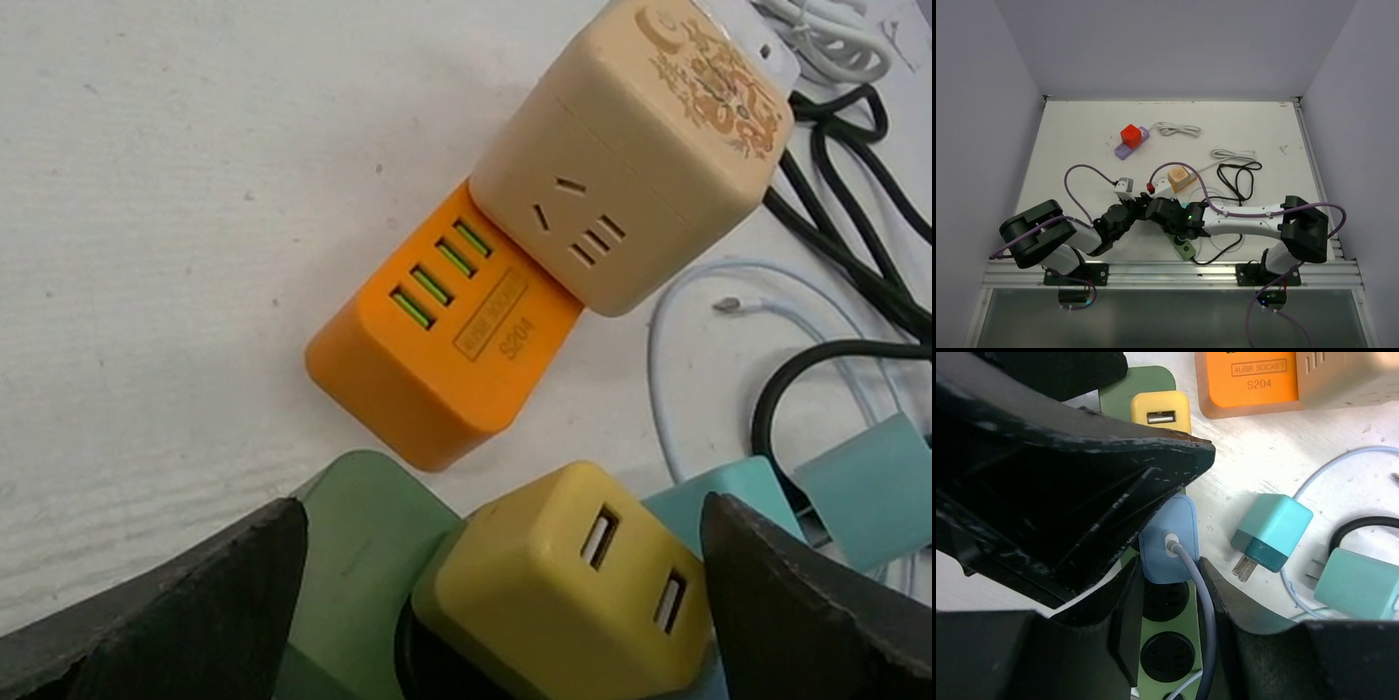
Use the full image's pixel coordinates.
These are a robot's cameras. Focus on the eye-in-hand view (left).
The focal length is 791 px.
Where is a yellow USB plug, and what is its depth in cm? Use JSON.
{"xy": [563, 582], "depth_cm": 12.5}
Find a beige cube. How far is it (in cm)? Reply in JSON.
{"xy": [633, 146], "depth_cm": 17.7}
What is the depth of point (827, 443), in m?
0.322
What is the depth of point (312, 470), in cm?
19.1
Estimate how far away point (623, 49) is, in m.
0.174
